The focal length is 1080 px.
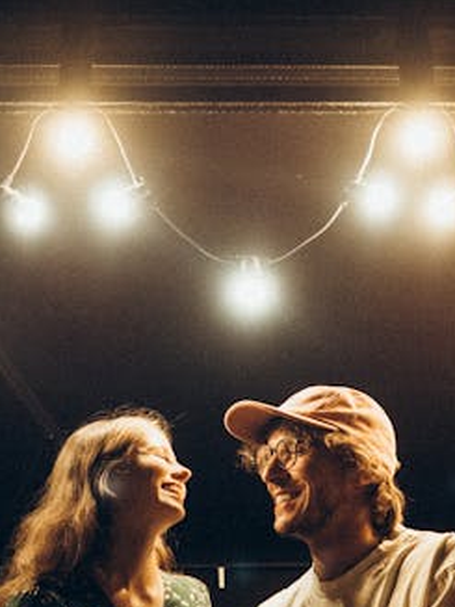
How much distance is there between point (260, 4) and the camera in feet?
10.1

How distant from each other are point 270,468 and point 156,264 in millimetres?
2295

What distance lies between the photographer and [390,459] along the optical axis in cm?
263

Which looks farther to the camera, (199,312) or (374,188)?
(199,312)

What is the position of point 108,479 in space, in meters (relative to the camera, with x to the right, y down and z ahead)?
(-0.31, 0.46, 2.76)

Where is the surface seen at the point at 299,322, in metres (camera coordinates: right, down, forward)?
(0.37, 0.10, 5.49)

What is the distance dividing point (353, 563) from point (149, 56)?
1.55 m

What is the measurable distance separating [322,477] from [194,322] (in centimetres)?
296

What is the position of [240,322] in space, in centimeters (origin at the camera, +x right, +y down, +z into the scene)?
(7, 10, 549)

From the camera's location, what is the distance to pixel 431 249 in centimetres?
468

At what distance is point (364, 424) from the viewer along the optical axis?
2.64 m

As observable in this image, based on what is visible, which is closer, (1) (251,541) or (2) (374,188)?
(2) (374,188)

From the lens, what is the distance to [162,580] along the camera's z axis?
264cm

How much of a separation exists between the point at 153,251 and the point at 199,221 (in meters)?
0.40

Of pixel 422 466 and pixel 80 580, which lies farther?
pixel 422 466

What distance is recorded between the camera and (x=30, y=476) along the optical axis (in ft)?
24.5

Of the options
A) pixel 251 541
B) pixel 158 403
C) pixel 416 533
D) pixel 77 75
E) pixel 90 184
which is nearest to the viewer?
pixel 416 533

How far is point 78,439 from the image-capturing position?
2.92 m

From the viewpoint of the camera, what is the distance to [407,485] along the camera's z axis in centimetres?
752

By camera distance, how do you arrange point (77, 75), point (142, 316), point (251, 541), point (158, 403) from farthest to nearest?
1. point (251, 541)
2. point (158, 403)
3. point (142, 316)
4. point (77, 75)

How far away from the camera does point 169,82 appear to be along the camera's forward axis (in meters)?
3.10

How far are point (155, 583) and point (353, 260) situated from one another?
250cm

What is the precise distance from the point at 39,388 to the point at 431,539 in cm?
414
